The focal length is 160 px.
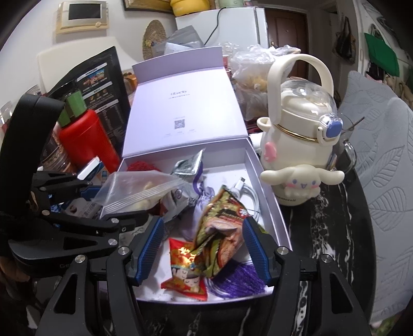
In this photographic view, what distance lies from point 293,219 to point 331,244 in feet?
0.247

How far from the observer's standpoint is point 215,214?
5.86 inches

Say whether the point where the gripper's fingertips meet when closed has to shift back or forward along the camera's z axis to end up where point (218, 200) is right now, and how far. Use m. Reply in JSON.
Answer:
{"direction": "forward", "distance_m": 0.039}

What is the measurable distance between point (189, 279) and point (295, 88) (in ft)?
0.746

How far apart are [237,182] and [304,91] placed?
16.4 centimetres

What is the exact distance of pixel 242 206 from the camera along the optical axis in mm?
169

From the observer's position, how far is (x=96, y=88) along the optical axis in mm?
266

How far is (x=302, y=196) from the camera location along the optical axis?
0.152 m

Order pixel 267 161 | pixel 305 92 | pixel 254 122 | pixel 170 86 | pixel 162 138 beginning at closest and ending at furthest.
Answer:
pixel 305 92
pixel 267 161
pixel 162 138
pixel 170 86
pixel 254 122

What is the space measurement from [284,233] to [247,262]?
0.195 ft

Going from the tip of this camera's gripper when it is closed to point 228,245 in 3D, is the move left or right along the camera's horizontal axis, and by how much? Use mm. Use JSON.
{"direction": "right", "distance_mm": 21}

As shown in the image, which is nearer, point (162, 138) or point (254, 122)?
point (162, 138)

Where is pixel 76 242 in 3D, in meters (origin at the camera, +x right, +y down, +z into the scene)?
(-0.083, 0.043, 0.072)

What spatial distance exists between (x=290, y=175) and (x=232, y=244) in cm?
9.0

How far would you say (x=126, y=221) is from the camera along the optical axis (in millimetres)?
130

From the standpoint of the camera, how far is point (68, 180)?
13.4 cm

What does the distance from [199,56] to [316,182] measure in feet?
1.155

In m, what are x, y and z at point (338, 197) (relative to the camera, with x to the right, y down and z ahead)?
(0.233, 0.036, 0.199)

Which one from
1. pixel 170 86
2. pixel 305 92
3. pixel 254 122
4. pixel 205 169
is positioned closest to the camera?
pixel 305 92

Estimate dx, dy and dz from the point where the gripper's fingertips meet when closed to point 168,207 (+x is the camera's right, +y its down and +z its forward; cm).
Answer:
(-4.2, 0.0, 4.8)

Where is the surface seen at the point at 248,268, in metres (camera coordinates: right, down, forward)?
(0.052, 0.106, 0.156)

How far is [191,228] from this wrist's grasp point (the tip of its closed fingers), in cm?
6.1

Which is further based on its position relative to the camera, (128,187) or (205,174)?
(205,174)

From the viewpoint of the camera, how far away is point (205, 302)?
100 mm

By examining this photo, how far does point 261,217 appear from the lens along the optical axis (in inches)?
8.04

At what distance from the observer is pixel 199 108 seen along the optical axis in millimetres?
274

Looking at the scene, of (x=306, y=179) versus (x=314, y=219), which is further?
(x=314, y=219)
